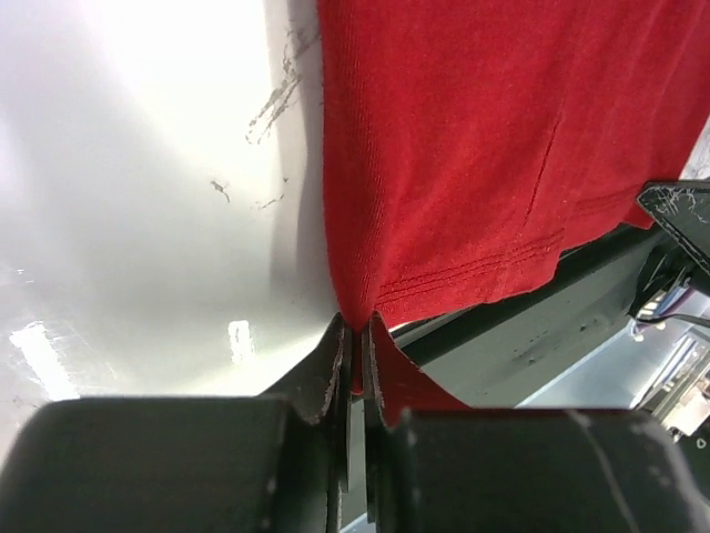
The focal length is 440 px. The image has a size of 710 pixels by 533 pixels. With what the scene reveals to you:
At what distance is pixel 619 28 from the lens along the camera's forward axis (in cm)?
14.9

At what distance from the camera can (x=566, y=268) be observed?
0.878ft

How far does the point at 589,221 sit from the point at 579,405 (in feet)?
1.117

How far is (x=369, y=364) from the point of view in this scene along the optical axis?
0.323 ft

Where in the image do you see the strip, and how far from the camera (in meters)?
(444, 144), 0.130 meters

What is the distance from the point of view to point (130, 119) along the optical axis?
82 millimetres

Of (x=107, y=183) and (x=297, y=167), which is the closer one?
(x=107, y=183)

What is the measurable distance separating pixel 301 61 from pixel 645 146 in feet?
0.627

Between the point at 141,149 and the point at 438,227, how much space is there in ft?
0.319

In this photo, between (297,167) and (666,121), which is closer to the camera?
(297,167)

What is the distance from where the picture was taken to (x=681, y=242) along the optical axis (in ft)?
0.786

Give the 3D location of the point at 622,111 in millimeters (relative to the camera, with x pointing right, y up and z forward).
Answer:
(112, 67, 184)

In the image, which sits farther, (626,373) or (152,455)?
(626,373)

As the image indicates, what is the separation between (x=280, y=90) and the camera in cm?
9.6

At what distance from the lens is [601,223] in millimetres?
226

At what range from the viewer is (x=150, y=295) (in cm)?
10.4

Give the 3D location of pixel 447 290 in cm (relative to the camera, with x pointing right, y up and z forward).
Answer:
(3.4, -0.9, 17.1)

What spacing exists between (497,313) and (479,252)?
7.7cm

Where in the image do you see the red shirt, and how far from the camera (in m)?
[477,146], 0.141 m
